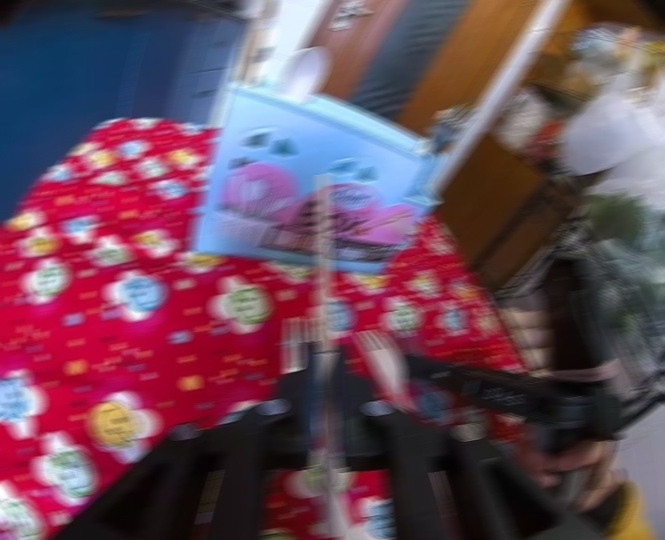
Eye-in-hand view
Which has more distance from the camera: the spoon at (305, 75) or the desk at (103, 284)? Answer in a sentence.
The more distant is the spoon.
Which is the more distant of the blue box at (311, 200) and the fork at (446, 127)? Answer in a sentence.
The fork is farther.
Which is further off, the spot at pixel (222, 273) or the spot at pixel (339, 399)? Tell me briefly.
The spot at pixel (222, 273), I'd say.
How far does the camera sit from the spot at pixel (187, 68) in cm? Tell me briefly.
Roughly 70.6 cm.
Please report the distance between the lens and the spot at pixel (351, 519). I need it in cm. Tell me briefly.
Approximately 12.1 cm.
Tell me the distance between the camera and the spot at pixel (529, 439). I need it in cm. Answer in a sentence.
I'd estimate 13.7 cm.
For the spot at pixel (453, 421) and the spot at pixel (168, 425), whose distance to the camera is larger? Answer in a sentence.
The spot at pixel (453, 421) is the farther one.
